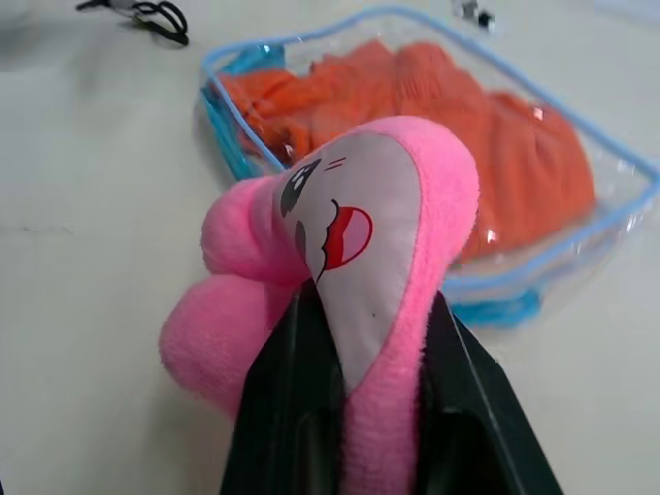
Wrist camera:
1. Can you tell how far pixel (529,228) is from the camera in meters? Return JSON.
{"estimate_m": 0.224}
2. What's the distance from my viewpoint to pixel (372,97) in meters? Return JSON.
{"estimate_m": 0.284}
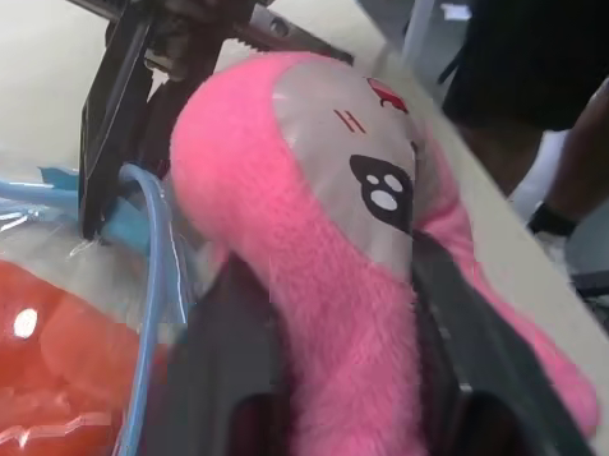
3. Can you tell how far pixel (487,206) is from the camera in meters? Return JSON.
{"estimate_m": 0.202}
4. What's the distance from my viewpoint to pixel (490,224) in meters? Return JSON.
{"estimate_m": 0.195}
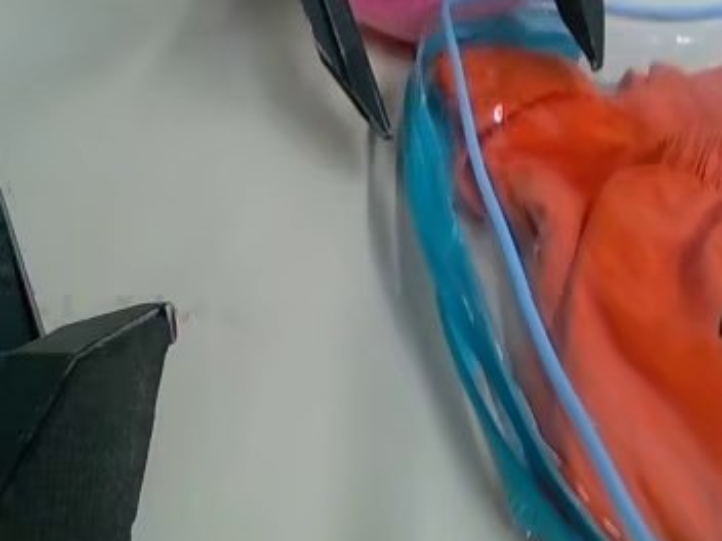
5. Can you tell how far pixel (85,99) is from the camera in meters? Return JSON.
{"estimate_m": 0.309}
6. What's the distance from my viewpoint to pixel (277,388) in meters? Return JSON.
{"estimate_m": 0.226}
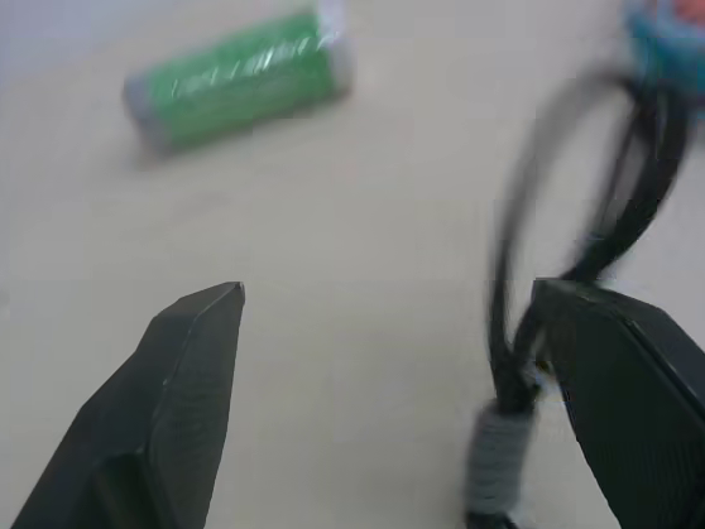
7. Can you tell how far pixel (99,409) is from the camera in meters? Return JSON.
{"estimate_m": 0.060}
8. What's the distance from my viewpoint to pixel (149,95) in meters? Return JSON.
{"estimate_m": 0.330}
